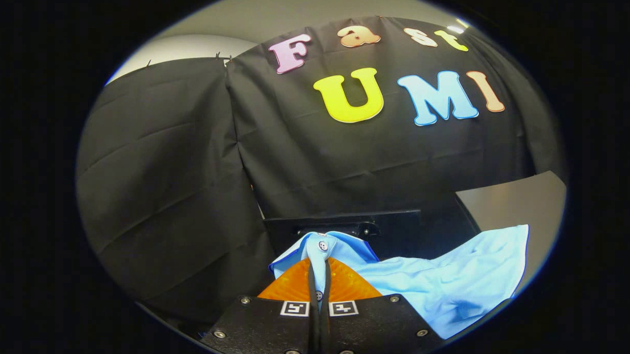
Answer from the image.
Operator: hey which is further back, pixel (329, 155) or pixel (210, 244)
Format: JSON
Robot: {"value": "pixel (329, 155)"}
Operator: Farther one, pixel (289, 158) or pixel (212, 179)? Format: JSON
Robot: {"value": "pixel (289, 158)"}
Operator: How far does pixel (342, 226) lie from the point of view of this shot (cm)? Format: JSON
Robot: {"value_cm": 31.1}
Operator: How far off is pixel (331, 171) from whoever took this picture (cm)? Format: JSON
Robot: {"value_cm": 81.4}
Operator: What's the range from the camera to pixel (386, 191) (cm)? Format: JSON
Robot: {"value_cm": 76.9}
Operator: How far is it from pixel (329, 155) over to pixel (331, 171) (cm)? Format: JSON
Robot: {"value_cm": 8.9}
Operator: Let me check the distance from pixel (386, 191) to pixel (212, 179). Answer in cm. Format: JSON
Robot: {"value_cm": 82.8}
